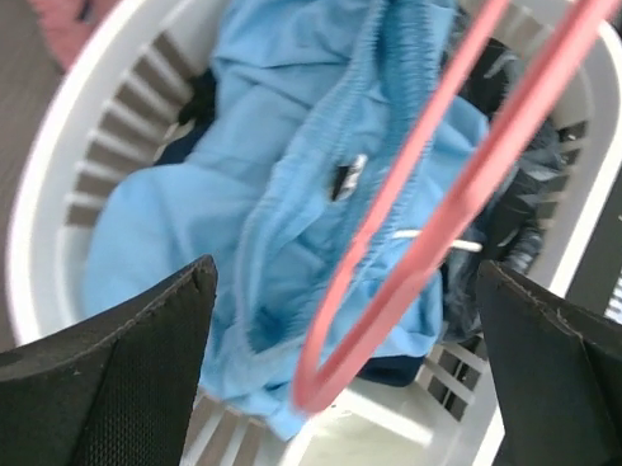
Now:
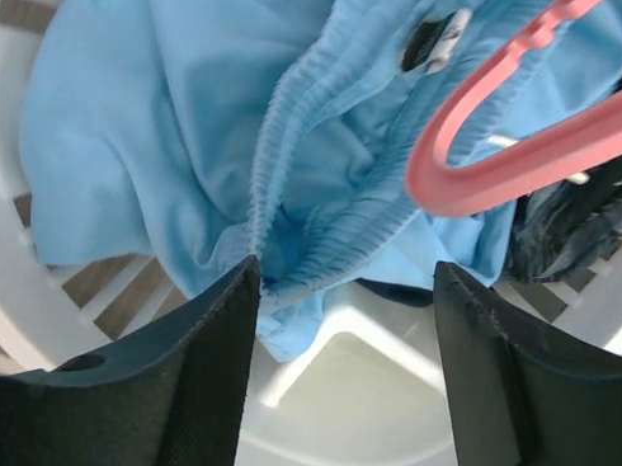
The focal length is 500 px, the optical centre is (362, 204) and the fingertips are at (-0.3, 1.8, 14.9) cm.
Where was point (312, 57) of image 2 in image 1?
[265, 203]
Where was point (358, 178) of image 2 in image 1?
[316, 280]
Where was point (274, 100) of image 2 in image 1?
[243, 233]
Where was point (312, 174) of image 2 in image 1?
[284, 284]
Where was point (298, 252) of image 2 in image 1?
[279, 335]
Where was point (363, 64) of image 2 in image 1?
[301, 201]
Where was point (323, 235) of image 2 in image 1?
[293, 319]
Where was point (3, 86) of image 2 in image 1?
[70, 263]
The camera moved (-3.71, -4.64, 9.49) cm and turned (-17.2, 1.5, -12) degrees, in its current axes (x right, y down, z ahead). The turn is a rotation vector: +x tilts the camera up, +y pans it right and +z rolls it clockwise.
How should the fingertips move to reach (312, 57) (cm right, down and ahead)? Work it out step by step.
In image 1: (265, 203)
Lens distortion: small
Corrected for the turn = (265, 203) rotated by (17.2, -1.5, 12) degrees = (265, 25)
Disparity in x = 265 − 312 = -47 px
Pixels from centre = 265 − 362 = -97 px
Depth = (focal length × move right − pixels from centre × move ahead) / disparity = (500 × (-3.71) − (-97) × 9.49) / (-47) = (-1855 − (-920.53)) / (-47) = -934.47 / (-47) = 19.9 cm
Right of the camera = (x − centre x) × depth / focal length = (312 − 362) × 19.9 / 500 = -2.0 cm
Down from the camera = (y − centre y) × depth / focal length = (57 − 204) × 19.9 / 500 = -5.9 cm
From the fingertips = (right, down, depth) − fingertips = (-2.0, -5.9, 19.9) − (-0.3, 1.8, 14.9) = (-1.7, -7.7, 5.0) cm
Between the fingers? no
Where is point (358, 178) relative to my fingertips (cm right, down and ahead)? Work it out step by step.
In image 1: (316, 280)
Lens distortion: small
Corrected for the turn = (316, 280) rotated by (17.2, -1.5, 12) degrees = (304, 117)
Disparity in y = 117 − 178 = -61 px
Pixels from centre = 117 − 204 = -87 px
Depth = (focal length × move down − pixels from centre × move ahead) / disparity = (500 × (-4.64) − (-87) × 9.49) / (-61) = (-2320 − (-825.63)) / (-61) = -1494.37 / (-61) = 24.5 cm
Right of the camera = (x − centre x) × depth / focal length = (358 − 362) × 24.5 / 500 = -0.2 cm
Down from the camera = (y − centre y) × depth / focal length = (178 − 204) × 24.5 / 500 = -1.3 cm
From the fingertips = (right, down, depth) − fingertips = (-0.2, -1.3, 24.5) − (-0.3, 1.8, 14.9) = (0.1, -3.1, 9.6) cm
Between the fingers? no
